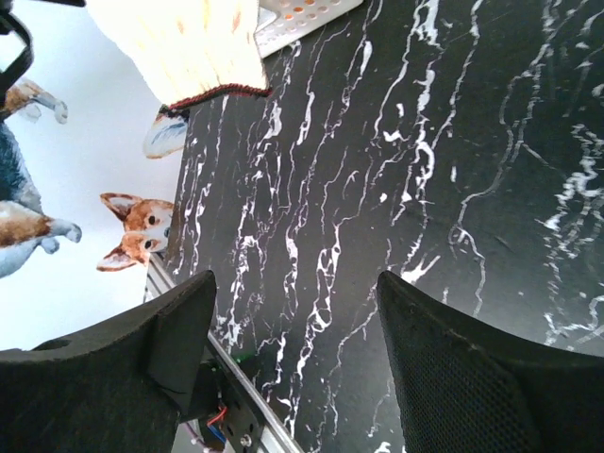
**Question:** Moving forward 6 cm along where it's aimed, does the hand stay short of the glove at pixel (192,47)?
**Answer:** yep

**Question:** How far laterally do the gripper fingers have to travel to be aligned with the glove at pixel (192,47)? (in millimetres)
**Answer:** left 61

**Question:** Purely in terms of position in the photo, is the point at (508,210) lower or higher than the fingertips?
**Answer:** higher

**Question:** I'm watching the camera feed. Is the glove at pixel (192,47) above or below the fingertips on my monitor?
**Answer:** above

